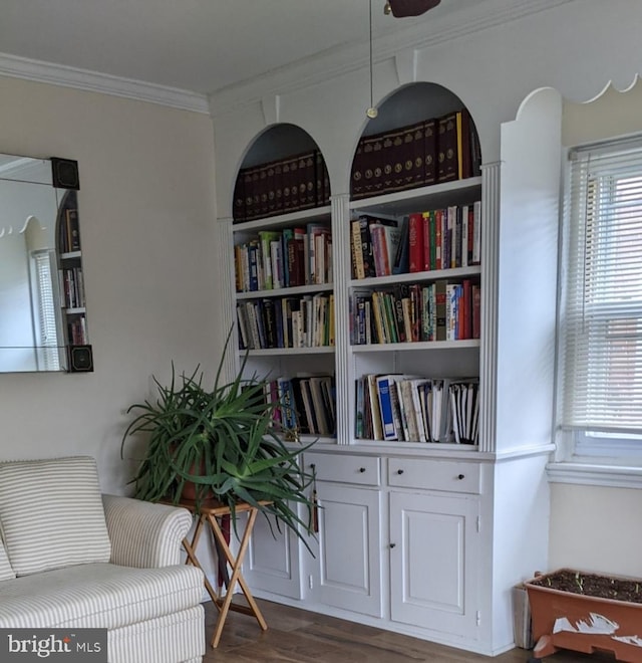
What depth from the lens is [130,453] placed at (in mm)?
3576

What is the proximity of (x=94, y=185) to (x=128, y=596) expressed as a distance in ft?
6.30

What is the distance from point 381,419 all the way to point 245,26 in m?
1.77

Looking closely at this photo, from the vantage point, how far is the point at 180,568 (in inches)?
109

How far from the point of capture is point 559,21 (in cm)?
261

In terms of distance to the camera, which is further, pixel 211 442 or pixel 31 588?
pixel 211 442

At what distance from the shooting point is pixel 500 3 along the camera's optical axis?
8.96 feet

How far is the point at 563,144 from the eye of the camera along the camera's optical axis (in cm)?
318

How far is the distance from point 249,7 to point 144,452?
6.97 ft

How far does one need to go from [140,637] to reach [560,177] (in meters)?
2.54

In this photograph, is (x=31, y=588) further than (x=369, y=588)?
No

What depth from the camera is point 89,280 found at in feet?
11.2

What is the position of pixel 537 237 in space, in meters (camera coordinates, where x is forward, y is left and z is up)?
(3.06, -0.92, 0.40)

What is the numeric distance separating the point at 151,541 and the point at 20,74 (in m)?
2.13

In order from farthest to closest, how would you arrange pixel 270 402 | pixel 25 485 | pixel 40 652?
pixel 270 402 → pixel 25 485 → pixel 40 652

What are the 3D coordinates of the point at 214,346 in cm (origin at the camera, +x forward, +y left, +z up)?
(392, 58, -8)

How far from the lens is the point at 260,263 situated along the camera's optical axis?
379cm

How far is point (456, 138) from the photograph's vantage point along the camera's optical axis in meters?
3.00

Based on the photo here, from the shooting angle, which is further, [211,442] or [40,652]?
[211,442]

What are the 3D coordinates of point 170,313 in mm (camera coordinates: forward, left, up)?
(3734, 782, 91)

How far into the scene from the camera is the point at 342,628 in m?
3.23

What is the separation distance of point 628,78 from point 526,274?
2.79ft

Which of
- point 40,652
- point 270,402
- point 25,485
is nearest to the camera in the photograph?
point 40,652
